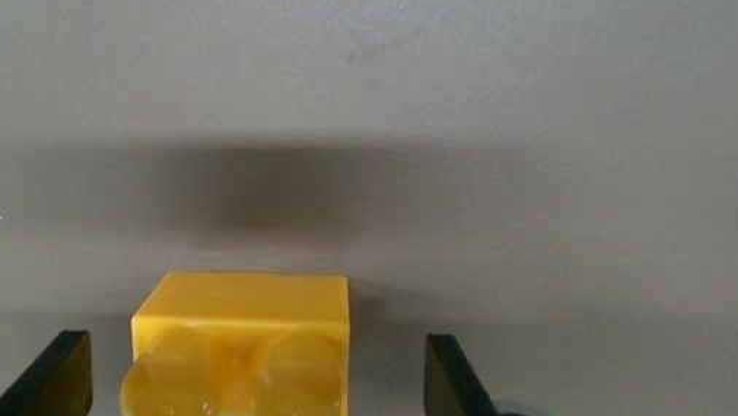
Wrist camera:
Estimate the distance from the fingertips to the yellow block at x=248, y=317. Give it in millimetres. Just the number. 10
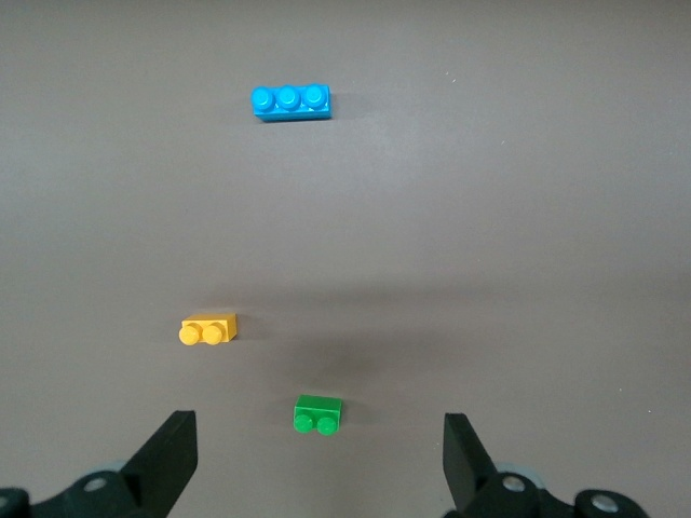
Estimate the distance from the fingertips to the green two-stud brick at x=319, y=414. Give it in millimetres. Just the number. 429
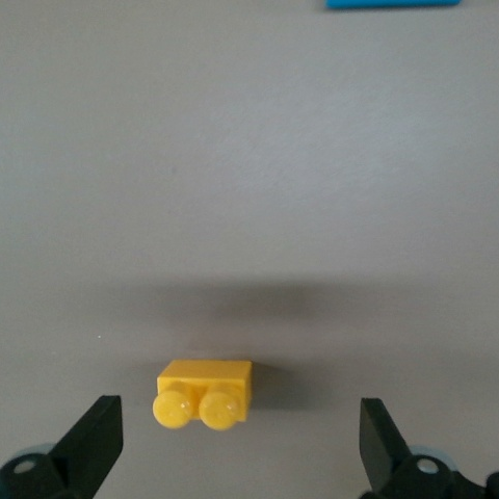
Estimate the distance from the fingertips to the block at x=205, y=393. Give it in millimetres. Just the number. 123
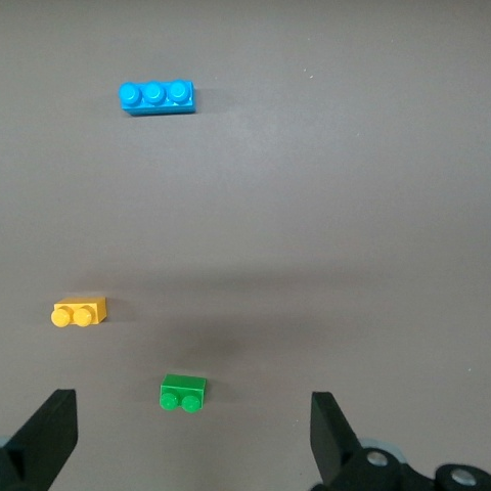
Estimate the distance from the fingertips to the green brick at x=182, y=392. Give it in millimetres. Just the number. 431
